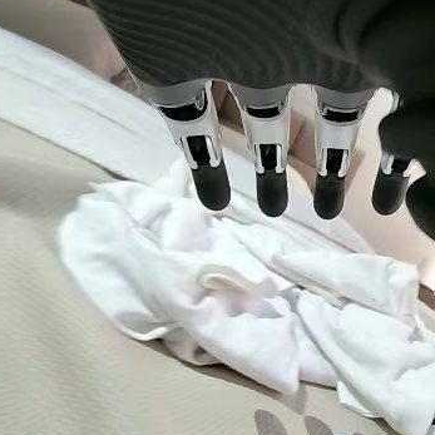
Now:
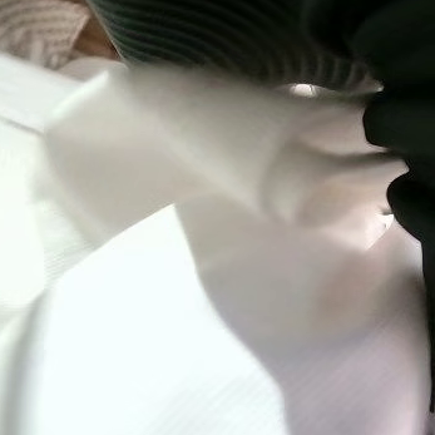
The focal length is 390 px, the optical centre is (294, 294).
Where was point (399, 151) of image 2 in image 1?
on the gripper
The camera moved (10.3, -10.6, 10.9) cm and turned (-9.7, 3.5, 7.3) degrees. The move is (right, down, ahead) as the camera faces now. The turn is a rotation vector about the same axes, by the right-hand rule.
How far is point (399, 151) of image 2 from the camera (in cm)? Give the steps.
Match in image 1: it moves with the camera, so can't triangulate
Depth ≈ 6.5 cm
